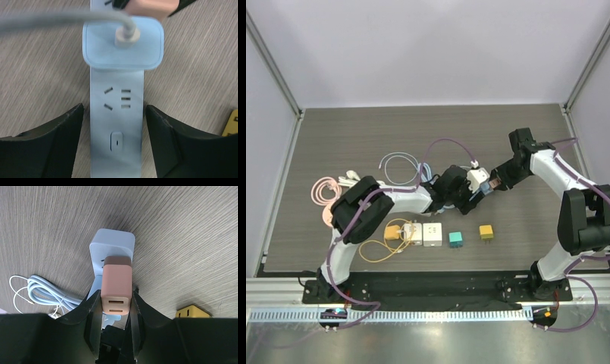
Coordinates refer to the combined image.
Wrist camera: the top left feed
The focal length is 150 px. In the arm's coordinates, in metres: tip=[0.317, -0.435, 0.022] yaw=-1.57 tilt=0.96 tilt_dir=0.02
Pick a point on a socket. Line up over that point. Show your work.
Socket: pixel (117, 126)
Spot straight below the gripper: (116, 107)
Gap right in the image ≈ 0.002 m
Gap up in the image ≈ -0.015 m
Image right, in the arm's axes = (cos(yaw), sin(yaw)) = (cos(-1.57), sin(-1.57)) = (0.001, -1.000)
Image up, in the arm's axes = (-sin(yaw), cos(yaw)) = (1.000, 0.001)
Move = gap right * image right + gap up * image up = 0.002 * (0.001, -1.000) + (-0.015) * (1.000, 0.001) = (-0.015, -0.002) m
Goal = tip + move = (0.317, -0.435) + (-0.015, -0.002) = (0.302, -0.437) m
Length of the move = sqrt((-0.015)^2 + (-0.002)^2) = 0.015 m
Lined up already (within 0.02 m)? 0.015 < 0.02, so yes
